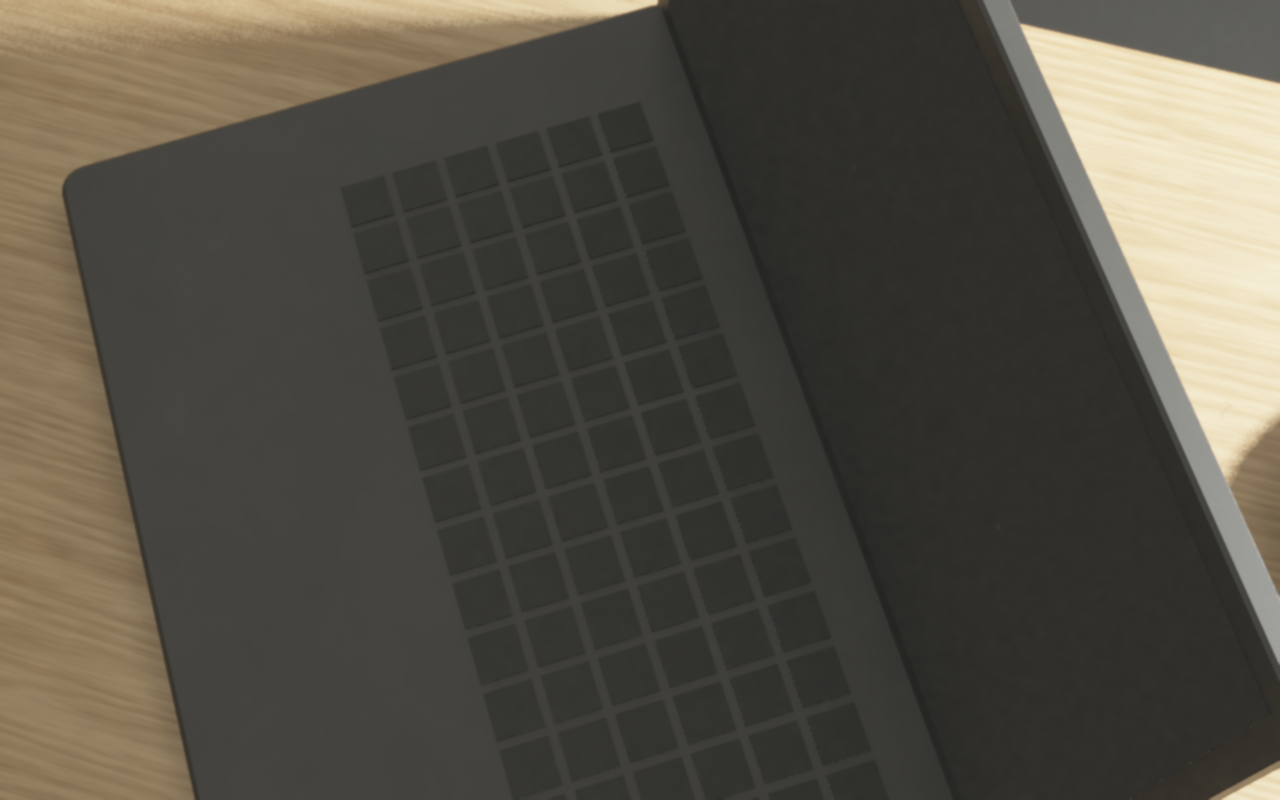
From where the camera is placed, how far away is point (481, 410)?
0.637m

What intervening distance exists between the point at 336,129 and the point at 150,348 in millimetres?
103

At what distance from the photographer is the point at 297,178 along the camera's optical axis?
67.3cm

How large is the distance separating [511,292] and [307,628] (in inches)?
5.26

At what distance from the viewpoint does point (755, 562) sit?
2.014 feet

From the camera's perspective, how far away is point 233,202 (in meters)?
0.670

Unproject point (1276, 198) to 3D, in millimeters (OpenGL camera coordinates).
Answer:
(225, 71, -670)

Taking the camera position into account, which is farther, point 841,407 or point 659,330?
point 659,330

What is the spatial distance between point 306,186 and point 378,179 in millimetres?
26

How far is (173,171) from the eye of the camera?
2.216ft

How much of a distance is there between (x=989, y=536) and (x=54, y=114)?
38.9 cm

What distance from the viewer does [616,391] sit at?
63.7 cm

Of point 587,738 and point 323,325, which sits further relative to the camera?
point 323,325

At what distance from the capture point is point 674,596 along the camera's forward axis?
2.003ft

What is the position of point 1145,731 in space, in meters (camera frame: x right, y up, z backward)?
(0.120, -0.079, -0.451)

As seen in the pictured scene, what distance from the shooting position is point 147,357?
649mm
